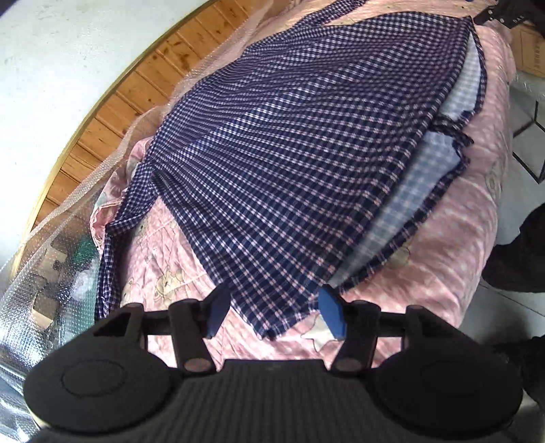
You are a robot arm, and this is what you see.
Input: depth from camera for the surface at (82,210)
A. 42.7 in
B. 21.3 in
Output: B
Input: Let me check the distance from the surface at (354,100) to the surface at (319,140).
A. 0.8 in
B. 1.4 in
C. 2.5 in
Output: C
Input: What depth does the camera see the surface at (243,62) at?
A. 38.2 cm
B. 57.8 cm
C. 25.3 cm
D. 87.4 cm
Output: B
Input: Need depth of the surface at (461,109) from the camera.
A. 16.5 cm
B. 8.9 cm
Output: A
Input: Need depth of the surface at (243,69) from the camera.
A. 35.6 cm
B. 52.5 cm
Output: B
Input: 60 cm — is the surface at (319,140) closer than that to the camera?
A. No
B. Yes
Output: B
